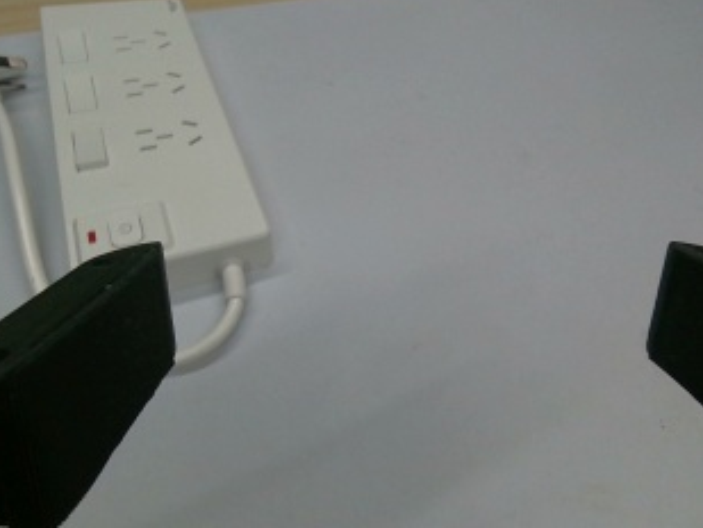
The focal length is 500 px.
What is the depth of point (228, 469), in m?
0.191
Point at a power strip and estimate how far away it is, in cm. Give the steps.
Position in the image: (155, 178)
Endpoints: (58, 155), (230, 134)
Apparent span = √((230 − 58)² + (155 − 134)²) = 173 px
Real span ≈ 8.2 cm
Distance = focal length × real span / apparent span = 500 × 8.2 / 173 = 23.7 cm
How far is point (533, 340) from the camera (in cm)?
24.3
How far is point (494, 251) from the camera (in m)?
0.273
